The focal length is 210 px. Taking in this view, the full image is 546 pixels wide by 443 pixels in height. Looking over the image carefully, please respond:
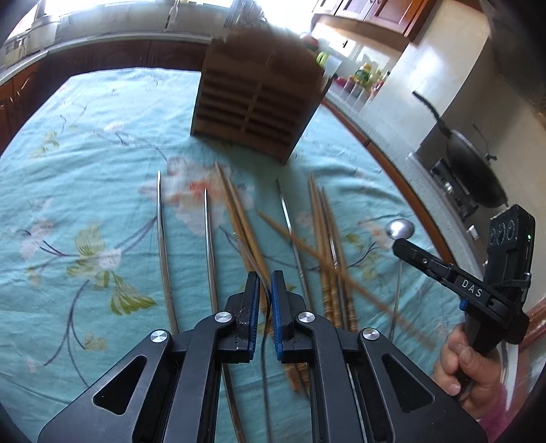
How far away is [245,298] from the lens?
0.312 ft

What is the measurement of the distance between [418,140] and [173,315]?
927 millimetres

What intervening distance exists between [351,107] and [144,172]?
677 millimetres

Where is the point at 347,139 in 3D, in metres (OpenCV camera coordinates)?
(0.216, -0.214, 0.477)

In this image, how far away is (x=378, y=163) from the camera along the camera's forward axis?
469 mm

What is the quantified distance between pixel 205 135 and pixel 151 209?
14.5 cm

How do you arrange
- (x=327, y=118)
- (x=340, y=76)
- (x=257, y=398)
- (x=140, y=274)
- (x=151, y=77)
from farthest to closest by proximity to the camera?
(x=340, y=76) → (x=327, y=118) → (x=151, y=77) → (x=140, y=274) → (x=257, y=398)

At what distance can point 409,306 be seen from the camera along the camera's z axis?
0.210 metres

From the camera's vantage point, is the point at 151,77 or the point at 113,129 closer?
the point at 113,129

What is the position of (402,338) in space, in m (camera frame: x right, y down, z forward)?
(0.163, 0.133, 0.178)

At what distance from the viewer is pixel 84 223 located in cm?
13.2

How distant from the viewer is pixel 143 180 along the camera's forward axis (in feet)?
0.601

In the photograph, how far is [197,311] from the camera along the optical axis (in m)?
0.134

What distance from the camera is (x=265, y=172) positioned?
258mm

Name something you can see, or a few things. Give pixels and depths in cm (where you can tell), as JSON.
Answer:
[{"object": "fork", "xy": [263, 344], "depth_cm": 13.6}, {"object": "slotted wooden holder", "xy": [256, 102], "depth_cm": 22.1}, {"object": "tabletop", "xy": [85, 153]}]

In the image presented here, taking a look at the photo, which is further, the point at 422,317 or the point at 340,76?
the point at 340,76

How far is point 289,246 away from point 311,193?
97 mm

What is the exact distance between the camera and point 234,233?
187 mm
